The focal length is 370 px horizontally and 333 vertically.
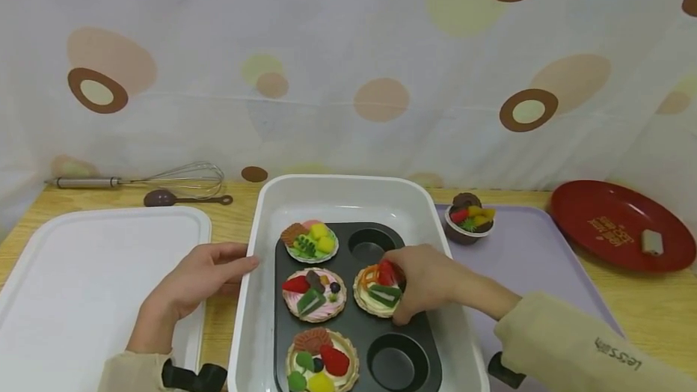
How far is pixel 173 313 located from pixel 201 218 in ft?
0.687

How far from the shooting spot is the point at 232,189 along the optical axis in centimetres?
61.2

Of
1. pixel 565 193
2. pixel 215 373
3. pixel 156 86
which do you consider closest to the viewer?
pixel 215 373

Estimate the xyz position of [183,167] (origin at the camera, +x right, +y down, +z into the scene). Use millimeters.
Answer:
(-266, -51, 577)

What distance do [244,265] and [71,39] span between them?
0.350 m

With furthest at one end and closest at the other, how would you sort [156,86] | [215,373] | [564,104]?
[564,104], [156,86], [215,373]

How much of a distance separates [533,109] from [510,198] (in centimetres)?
18.6

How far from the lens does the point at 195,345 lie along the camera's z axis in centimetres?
41.9

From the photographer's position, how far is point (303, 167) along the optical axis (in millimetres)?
601

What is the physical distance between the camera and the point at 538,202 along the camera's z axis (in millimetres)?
648

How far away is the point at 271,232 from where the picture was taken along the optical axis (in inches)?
21.31

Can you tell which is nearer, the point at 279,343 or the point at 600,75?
the point at 279,343

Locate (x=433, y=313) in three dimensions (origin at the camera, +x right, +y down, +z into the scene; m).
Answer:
(0.103, 0.159, 0.465)

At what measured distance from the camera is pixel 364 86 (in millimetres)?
492

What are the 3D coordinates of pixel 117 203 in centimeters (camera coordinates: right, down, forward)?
(-37.5, 1.4, 57.5)

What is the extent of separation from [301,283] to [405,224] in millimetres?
207

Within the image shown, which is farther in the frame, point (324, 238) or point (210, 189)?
point (210, 189)

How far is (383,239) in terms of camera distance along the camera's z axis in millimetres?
529

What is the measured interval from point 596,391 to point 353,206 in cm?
35.7

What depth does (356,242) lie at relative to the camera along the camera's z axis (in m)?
0.529

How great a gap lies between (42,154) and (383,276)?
0.533m

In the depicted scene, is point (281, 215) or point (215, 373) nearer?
point (215, 373)

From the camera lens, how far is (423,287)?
1.230 feet
